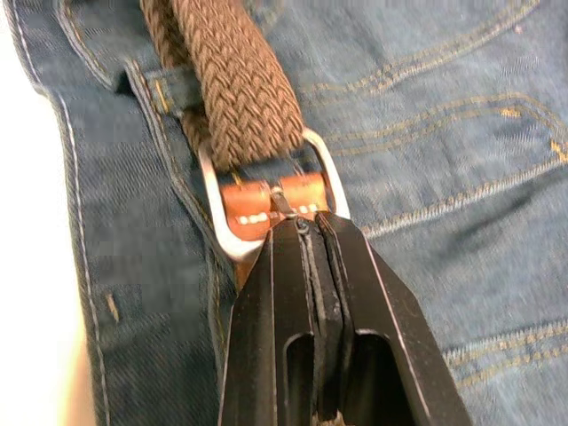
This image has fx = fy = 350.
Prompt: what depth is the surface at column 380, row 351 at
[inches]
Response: Roughly 2.2 in.

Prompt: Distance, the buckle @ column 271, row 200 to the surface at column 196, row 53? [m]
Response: approx 0.051 m

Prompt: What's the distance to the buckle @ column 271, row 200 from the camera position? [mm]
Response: About 101 mm.

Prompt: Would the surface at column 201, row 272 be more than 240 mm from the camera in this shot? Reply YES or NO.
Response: NO

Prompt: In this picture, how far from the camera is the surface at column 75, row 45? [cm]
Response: It's about 13.4 cm away.

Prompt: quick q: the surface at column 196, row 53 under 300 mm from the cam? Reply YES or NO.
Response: YES

